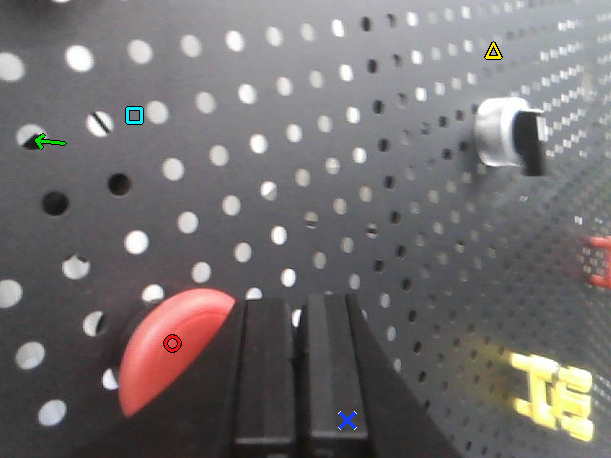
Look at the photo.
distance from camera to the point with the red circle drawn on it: 5.4 inches
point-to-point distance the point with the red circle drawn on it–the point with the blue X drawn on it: 3.1 inches
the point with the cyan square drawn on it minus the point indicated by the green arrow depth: 0.8 inches
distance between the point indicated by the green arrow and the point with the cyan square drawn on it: 1.1 inches
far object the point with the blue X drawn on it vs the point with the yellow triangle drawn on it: the point with the yellow triangle drawn on it
